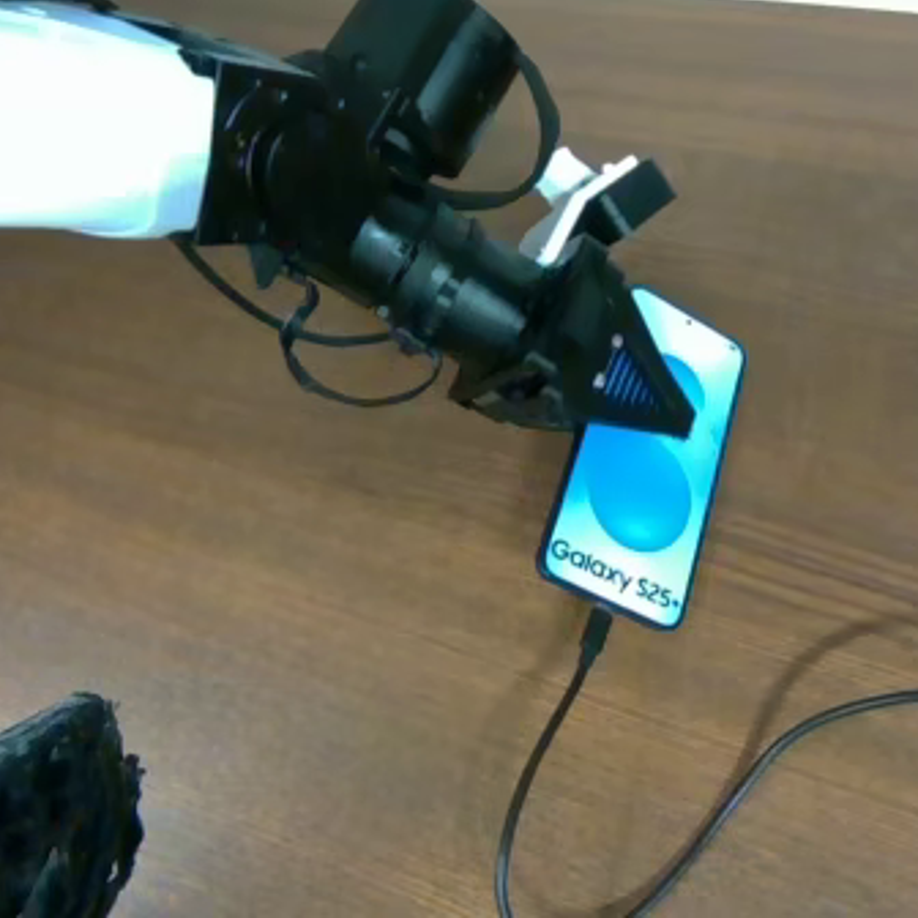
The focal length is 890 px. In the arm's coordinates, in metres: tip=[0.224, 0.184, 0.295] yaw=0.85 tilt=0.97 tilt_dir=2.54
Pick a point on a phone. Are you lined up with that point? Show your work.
Phone: pixel (621, 547)
Going straight down, the gripper lands at: (685, 893)
Gap right in the picture ~ -0.020 m
Gap up in the picture ~ 0.141 m
Picture right, in the arm's axes = (cos(yaw), sin(yaw)) = (cos(0.85), sin(0.85)) = (0.660, 0.751)
Picture up, in the arm's axes = (-sin(yaw), cos(yaw)) = (-0.751, 0.660)
Move = gap right * picture right + gap up * picture up = -0.020 * (0.660, 0.751) + 0.141 * (-0.751, 0.660) = (-0.119, 0.078) m
New position = tip + move = (0.224, 0.184) + (-0.119, 0.078) = (0.105, 0.262) m
Length of the move = sqrt((-0.119)**2 + 0.078**2) = 0.142 m
Lined up (within 0.02 m)? 0.142 >= 0.02, so no
